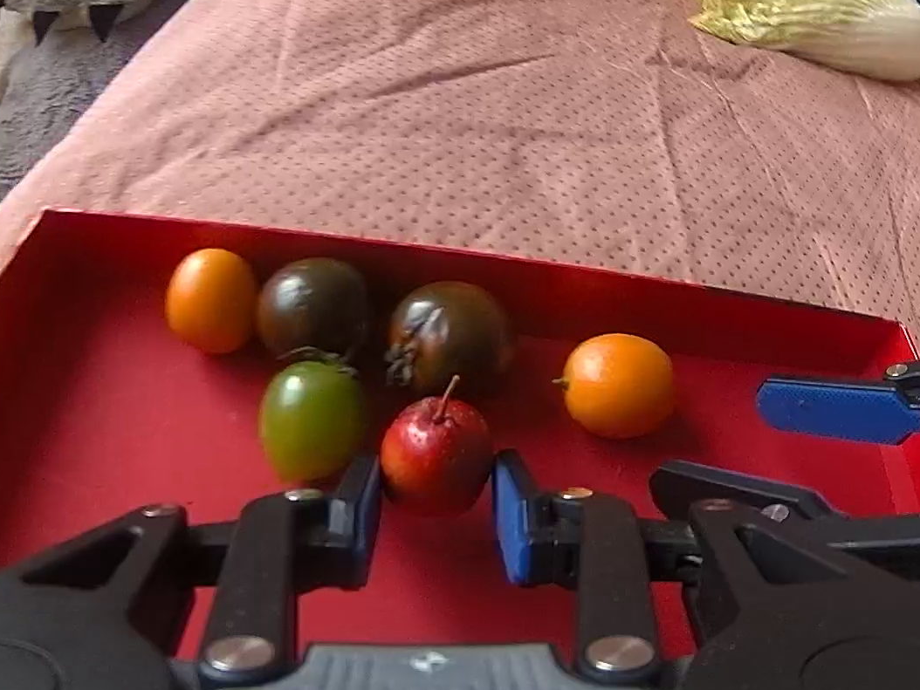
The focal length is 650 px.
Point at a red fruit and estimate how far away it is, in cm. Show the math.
Location: (438, 451)
Opposite edges: (386, 488), (487, 427)
Apparent span = sqrt((487 - 386)^2 + (488 - 427)^2) = 118 px
Actual span: about 2.7 cm
Distance = focal length * actual span / apparent span = 650 * 2.7 / 118 = 14.9 cm
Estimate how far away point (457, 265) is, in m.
0.208
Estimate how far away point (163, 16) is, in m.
0.646
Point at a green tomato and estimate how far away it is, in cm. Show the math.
Location: (312, 420)
Opposite edges: (259, 421), (366, 421)
Apparent span = 366 - 259 = 107 px
Actual span: about 2.9 cm
Distance = focal length * actual span / apparent span = 650 * 2.9 / 107 = 17.6 cm
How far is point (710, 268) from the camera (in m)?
0.256
